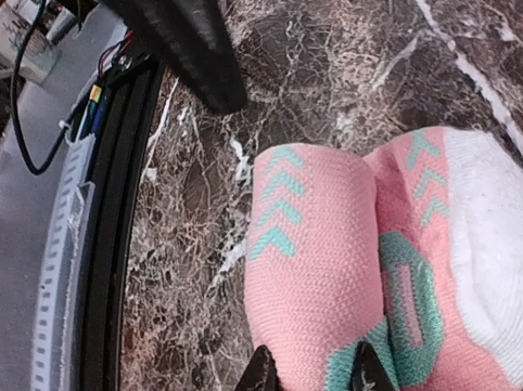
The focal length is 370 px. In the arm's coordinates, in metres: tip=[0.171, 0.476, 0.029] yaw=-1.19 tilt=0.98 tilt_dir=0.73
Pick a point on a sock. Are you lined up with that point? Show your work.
Sock: at (416, 249)
Spot straight below the gripper: (314, 363)
Error right in the image ≈ 0.028 m
Error up in the image ≈ 0.032 m
Image right, in the arm's axes = (cos(yaw), sin(yaw)) = (cos(-1.19), sin(-1.19)) = (0.372, -0.928)
Image up, in the arm's axes = (-sin(yaw), cos(yaw)) = (0.928, 0.372)
Move = error right * image right + error up * image up = 0.028 * (0.372, -0.928) + 0.032 * (0.928, 0.372) = (0.040, -0.014) m
New position = tip + move = (0.171, 0.476) + (0.040, -0.014) = (0.211, 0.462) m
Length of the move = sqrt(0.040^2 + (-0.014)^2) = 0.042 m
Lined up (within 0.02 m)? 0.042 >= 0.02, so no
